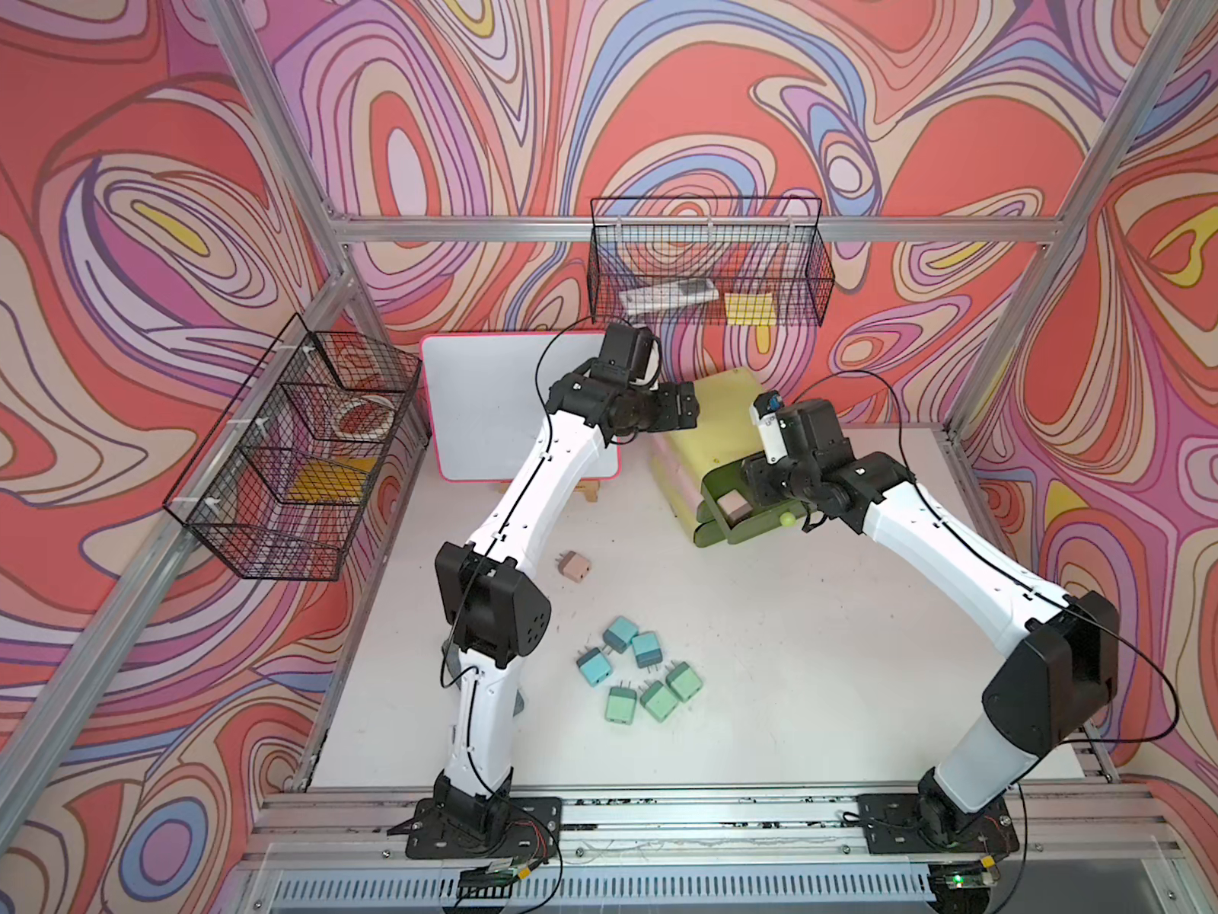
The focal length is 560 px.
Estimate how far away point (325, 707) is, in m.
0.904
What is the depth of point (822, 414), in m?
0.627
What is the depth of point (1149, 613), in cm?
76.5
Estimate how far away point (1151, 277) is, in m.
0.760
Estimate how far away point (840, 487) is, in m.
0.592
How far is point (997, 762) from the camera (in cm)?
55.4
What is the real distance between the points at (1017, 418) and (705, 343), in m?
0.606
